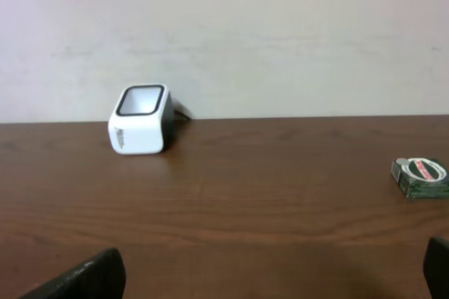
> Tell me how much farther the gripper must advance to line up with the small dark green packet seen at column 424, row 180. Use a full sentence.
The small dark green packet seen at column 424, row 180 lies ahead of the gripper tips, along the gripper axis, by 25.5 cm.
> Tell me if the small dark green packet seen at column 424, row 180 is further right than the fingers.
Yes
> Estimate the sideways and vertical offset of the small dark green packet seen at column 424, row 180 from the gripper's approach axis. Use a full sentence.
In gripper coordinates, pointing the fingers straight at the small dark green packet seen at column 424, row 180 calls for a shift of 19.6 cm right and 10.2 cm down.
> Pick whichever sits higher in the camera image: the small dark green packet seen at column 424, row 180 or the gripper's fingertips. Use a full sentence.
The small dark green packet seen at column 424, row 180 is higher in the camera image.
